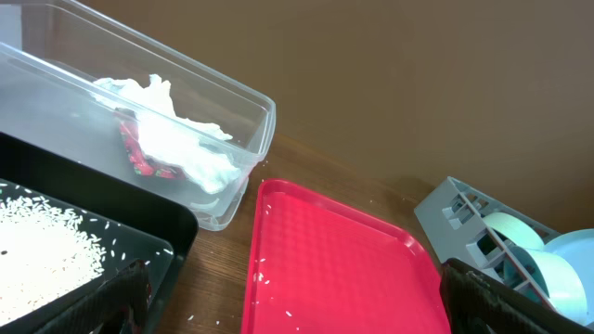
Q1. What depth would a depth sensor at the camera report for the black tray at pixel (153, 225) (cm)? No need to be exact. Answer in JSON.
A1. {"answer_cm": 28}

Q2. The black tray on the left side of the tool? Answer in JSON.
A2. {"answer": true}

